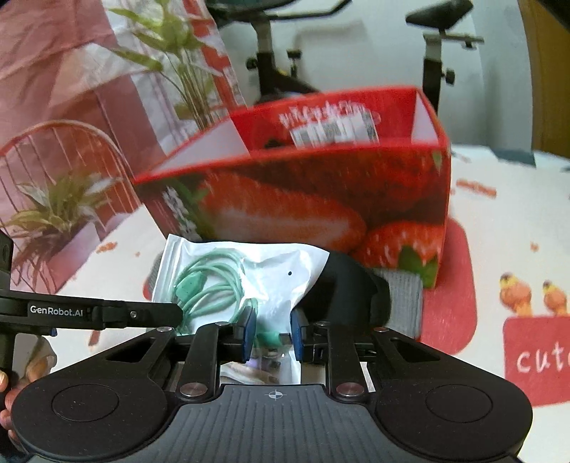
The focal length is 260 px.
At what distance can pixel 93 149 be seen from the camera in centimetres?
44.7

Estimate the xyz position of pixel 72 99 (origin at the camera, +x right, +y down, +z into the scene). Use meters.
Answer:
(-0.416, -0.313, 0.370)

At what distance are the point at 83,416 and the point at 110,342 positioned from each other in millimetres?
287

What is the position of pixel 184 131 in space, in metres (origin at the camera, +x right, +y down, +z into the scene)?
(-0.242, -0.324, 0.656)

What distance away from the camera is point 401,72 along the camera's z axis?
806mm

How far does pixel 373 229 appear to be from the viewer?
0.180 m

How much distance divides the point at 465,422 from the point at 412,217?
0.145 metres

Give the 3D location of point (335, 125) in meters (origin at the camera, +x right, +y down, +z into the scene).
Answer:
(0.091, -0.176, 0.343)

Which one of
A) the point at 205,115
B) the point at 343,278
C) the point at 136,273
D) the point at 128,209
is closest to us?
the point at 343,278

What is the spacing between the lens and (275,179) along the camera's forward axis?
0.187 m

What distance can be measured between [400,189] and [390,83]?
1.042m

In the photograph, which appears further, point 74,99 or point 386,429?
point 74,99

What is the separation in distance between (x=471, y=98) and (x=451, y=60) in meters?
0.177

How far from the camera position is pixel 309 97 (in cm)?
33.3

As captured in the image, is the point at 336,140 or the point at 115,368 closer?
the point at 115,368

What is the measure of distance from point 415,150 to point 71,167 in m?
0.576

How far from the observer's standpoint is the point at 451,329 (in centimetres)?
16.3

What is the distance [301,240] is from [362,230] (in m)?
0.053

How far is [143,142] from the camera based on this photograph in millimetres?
555

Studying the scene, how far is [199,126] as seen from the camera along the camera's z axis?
0.695 metres

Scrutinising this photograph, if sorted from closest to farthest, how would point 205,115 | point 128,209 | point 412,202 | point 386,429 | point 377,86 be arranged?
point 386,429 → point 412,202 → point 128,209 → point 205,115 → point 377,86

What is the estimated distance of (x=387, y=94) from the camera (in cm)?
28.2
